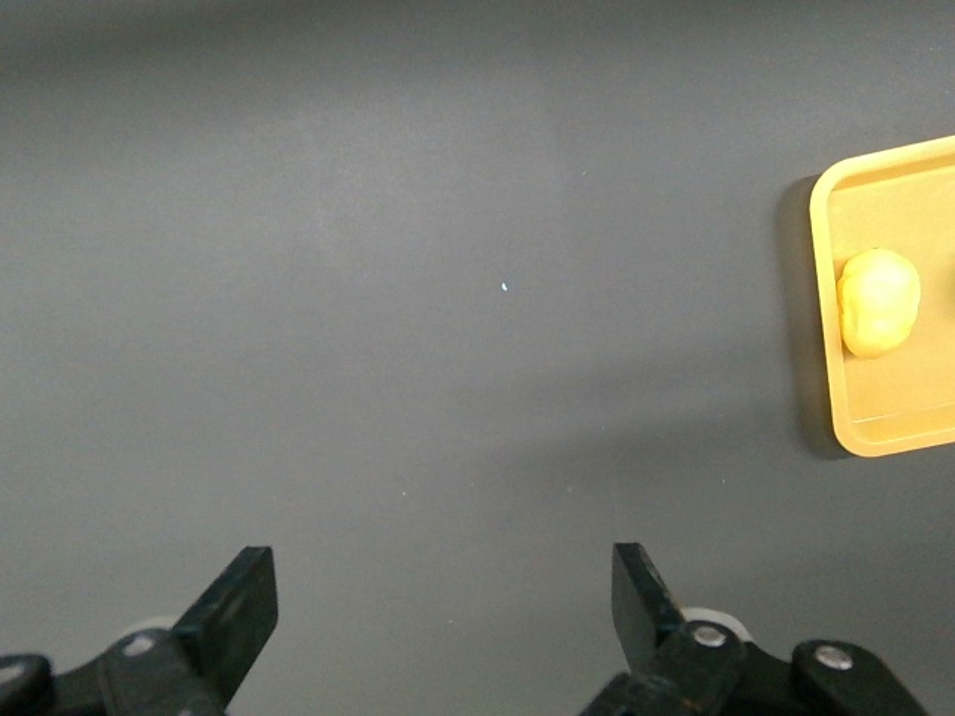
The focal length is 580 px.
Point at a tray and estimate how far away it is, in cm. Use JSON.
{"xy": [896, 396], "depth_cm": 53.5}
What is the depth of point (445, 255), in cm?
52.4
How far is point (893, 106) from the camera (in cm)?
49.5
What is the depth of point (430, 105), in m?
0.502
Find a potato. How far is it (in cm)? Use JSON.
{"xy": [879, 303], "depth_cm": 47.4}
